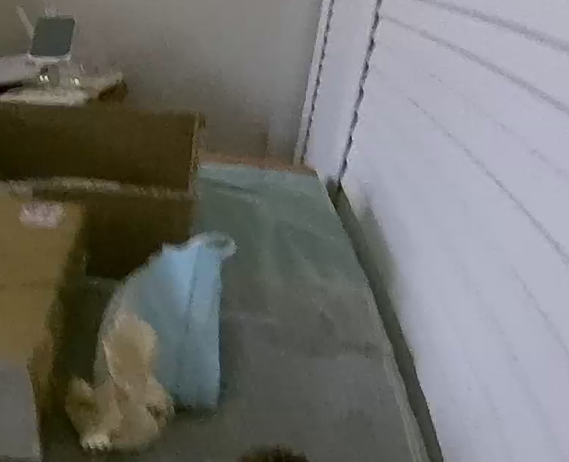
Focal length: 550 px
Could you estimate how far the spot at pixel 529,308 is from the camera? -> 0.216 m
So how far away from us is the spot at pixel 142,88 in this picture? -> 0.991 m
The spot at pixel 164,239 closer than the spot at pixel 381,252? Reply YES or NO. -> YES
So is the spot at pixel 149,416 further from the camera than 0.1 m, would you say? Reply YES or NO. -> YES
